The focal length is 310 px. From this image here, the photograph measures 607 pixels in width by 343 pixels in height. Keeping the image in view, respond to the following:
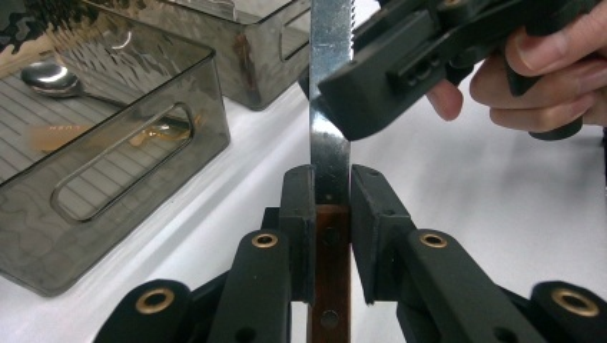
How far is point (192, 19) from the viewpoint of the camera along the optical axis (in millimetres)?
232

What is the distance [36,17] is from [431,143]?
1.284 feet

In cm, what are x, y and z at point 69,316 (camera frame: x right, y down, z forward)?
(-12.3, 7.6, 16.2)

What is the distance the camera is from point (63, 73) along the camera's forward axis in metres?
0.278

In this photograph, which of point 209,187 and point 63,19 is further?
point 63,19

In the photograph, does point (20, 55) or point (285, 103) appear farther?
point (20, 55)

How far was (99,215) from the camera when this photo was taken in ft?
0.544

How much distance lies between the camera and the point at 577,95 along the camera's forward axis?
0.481 feet

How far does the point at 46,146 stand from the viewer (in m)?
0.221

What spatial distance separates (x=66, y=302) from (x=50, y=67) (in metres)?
0.222

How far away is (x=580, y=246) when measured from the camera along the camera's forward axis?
0.639ft

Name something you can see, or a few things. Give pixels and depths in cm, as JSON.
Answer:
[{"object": "knife", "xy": [329, 143], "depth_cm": 9.1}, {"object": "bins", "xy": [108, 143], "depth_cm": 15.2}]

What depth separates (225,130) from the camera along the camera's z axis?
0.231 m

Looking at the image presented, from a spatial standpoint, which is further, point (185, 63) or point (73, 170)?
point (185, 63)

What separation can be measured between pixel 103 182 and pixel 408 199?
8.42 inches

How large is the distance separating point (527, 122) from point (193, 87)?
0.186m

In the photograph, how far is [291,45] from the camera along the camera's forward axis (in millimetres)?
268

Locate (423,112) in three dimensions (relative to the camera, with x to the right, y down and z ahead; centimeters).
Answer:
(10.6, -5.3, 27.6)
